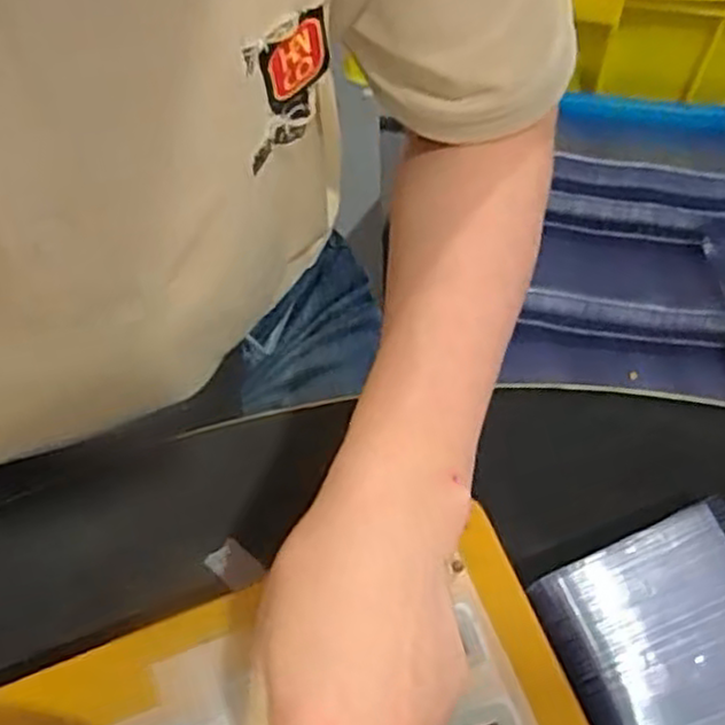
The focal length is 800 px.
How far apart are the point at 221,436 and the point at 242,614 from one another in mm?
115

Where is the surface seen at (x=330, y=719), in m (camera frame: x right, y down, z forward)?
(-0.010, 0.111, 0.239)

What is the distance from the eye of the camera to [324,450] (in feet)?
1.34

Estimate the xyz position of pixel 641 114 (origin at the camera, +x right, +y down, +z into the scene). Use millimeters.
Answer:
(297, -261, 855)

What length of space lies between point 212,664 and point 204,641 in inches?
0.41

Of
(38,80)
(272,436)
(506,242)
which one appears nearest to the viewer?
(38,80)

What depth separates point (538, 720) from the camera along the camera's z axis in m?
0.32

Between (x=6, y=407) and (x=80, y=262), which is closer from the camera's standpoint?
(x=80, y=262)

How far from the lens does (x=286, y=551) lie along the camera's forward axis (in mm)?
263

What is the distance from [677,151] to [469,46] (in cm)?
62.8

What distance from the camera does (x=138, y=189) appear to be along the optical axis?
248 millimetres

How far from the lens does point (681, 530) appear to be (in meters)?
0.39

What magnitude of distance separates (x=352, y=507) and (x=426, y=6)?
0.17 metres

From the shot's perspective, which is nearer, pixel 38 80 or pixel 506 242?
pixel 38 80

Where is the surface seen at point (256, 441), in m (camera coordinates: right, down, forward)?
(-0.056, 0.042, 0.424)

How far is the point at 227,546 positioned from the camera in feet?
1.31

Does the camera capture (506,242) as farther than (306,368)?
No

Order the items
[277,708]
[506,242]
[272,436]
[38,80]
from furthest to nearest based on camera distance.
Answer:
[272,436]
[506,242]
[277,708]
[38,80]

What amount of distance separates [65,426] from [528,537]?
0.23 meters

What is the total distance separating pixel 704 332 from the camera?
644 mm

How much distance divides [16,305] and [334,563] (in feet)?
0.43

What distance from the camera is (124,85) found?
223 millimetres

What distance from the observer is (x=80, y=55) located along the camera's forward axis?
214 millimetres
